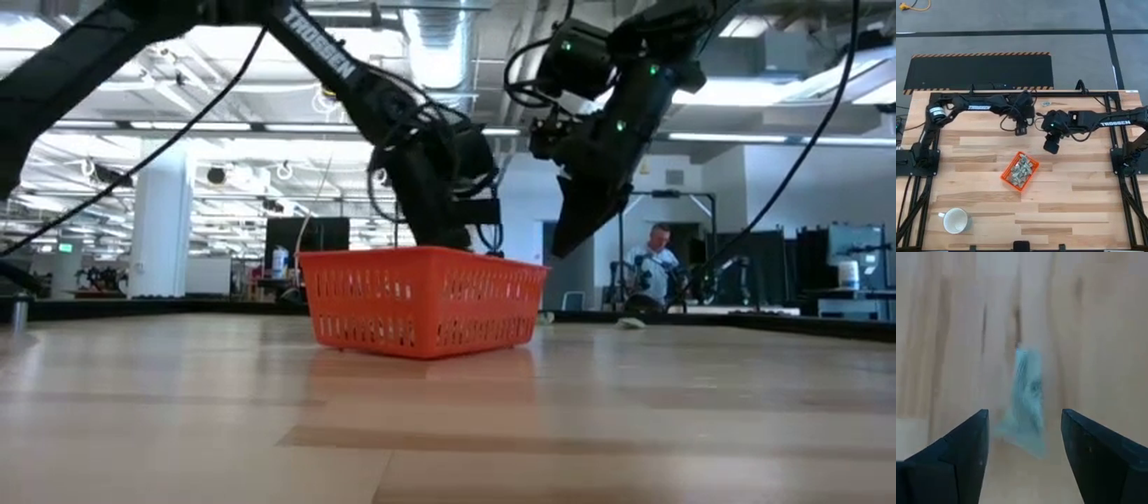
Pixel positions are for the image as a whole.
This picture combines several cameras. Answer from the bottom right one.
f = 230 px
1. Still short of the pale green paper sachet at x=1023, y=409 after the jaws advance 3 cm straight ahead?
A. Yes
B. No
B
